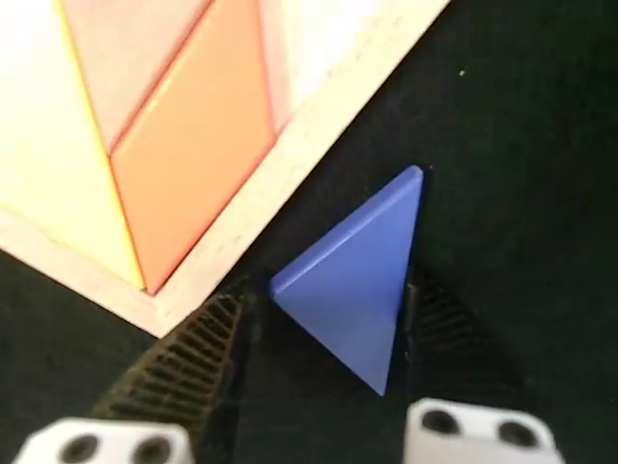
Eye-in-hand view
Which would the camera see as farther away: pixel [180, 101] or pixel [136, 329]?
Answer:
pixel [136, 329]
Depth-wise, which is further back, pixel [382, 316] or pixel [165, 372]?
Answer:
Pixel [382, 316] lies farther out.
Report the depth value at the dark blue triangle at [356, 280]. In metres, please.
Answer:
Around 0.114 m.
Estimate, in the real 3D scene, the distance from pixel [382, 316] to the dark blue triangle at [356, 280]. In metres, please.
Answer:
Close to 0.014 m.
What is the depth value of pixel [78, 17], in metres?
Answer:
Depth: 0.089 m.
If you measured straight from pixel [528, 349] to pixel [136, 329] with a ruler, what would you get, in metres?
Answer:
I'd say 0.114 m.
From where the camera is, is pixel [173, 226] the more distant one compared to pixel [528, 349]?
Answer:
No.
